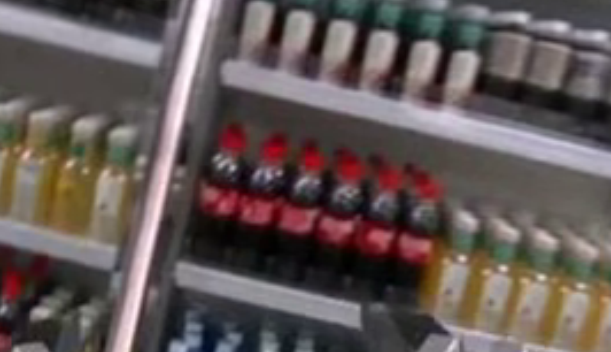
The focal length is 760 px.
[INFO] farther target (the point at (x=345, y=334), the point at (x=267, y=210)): point at (x=345, y=334)
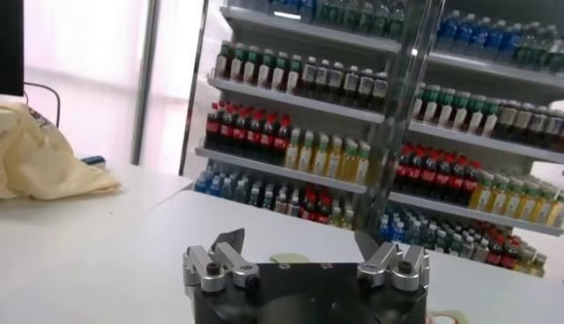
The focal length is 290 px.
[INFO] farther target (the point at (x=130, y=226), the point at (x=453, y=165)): point at (x=453, y=165)
